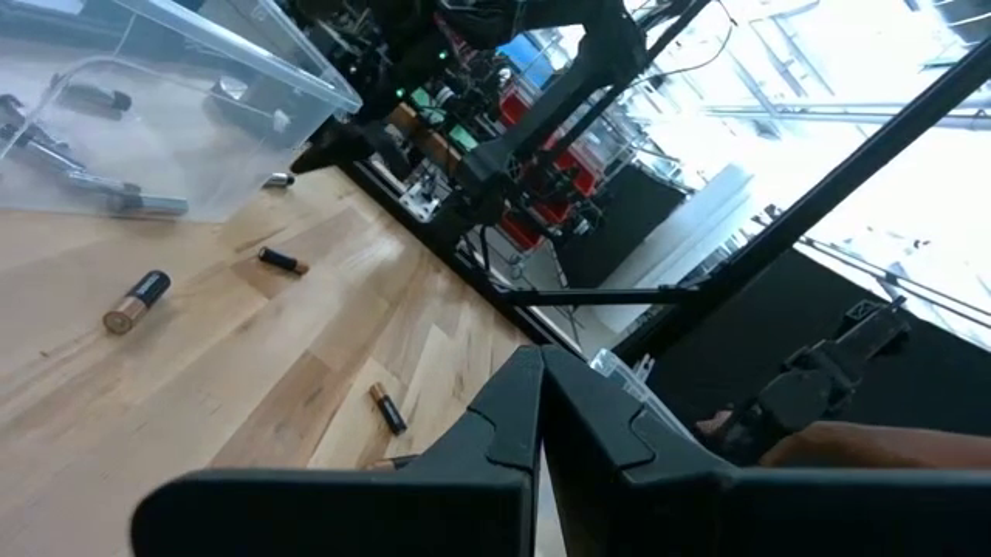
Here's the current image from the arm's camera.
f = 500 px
Q: quick check: the black-and-copper battery near column 121, row 317 left or right of the tool tip
A: left
Q: Distance the end effector must still advance to draw even with the black-and-copper battery near column 121, row 317?
A: 14.6 cm
